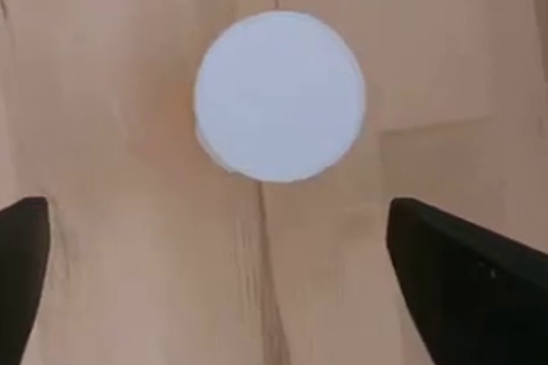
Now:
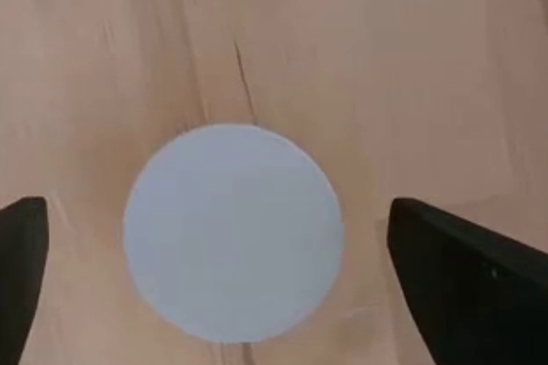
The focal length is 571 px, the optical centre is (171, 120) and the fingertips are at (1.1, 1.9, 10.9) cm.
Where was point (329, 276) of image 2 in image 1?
[341, 148]
